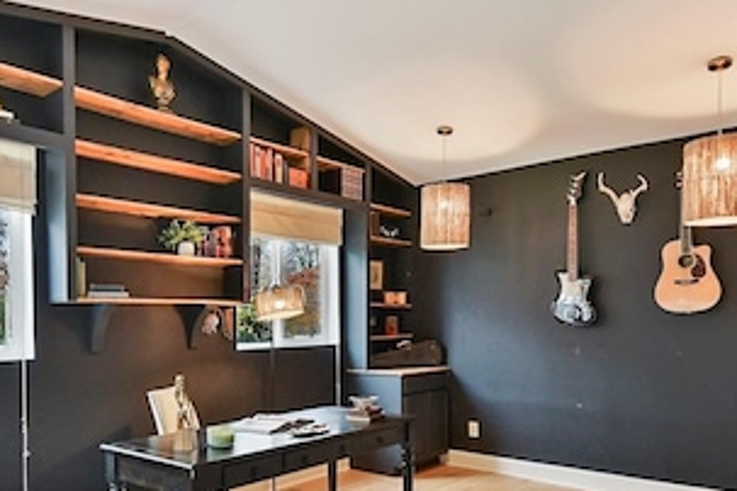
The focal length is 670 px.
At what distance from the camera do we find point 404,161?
5584 millimetres

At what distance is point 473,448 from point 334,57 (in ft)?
10.8

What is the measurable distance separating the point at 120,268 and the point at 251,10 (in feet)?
5.23

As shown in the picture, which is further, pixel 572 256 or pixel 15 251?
pixel 572 256

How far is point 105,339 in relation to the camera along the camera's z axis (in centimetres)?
373

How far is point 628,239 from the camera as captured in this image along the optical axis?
4872mm

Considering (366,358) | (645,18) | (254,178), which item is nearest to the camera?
(645,18)

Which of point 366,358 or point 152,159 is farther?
point 366,358

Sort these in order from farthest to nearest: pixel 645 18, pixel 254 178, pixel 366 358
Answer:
pixel 366 358, pixel 254 178, pixel 645 18

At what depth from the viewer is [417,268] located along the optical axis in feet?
19.6

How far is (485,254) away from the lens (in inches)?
219

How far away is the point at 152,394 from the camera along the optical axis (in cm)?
343

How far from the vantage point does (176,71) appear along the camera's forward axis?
429 cm

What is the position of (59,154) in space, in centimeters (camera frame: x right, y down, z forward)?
(-159, -45, 340)

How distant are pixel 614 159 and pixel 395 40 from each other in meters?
2.09

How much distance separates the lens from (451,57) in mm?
3876

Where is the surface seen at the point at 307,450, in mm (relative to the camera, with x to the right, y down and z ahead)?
(-286, 950, 2977)

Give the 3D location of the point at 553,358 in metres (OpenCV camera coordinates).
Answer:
(1.37, 0.88, 5.13)

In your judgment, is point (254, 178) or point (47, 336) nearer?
point (47, 336)

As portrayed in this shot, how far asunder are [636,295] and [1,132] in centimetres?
406

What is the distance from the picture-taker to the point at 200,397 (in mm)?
4278

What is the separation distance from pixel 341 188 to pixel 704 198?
8.70ft

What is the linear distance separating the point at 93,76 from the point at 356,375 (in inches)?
114
